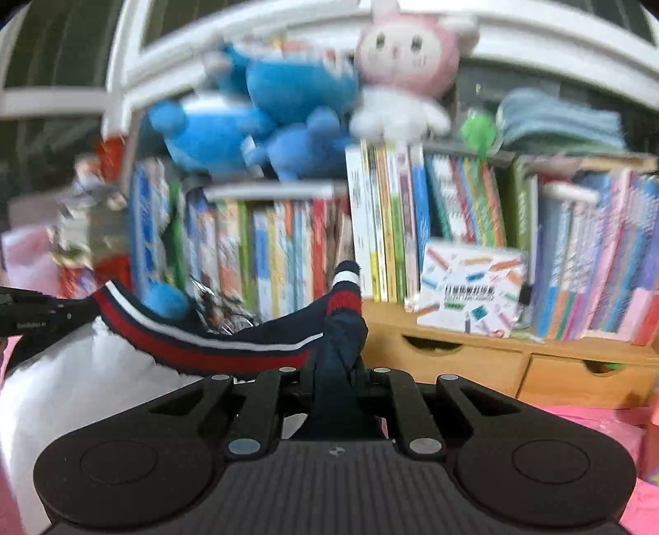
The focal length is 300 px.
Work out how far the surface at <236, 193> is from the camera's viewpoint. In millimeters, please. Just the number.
400
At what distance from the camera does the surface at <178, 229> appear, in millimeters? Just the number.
435
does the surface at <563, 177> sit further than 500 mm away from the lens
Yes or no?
no
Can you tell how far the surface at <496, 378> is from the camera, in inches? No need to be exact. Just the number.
12
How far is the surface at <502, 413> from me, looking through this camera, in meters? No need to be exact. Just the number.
0.07
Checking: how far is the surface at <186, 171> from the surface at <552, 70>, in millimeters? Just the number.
616
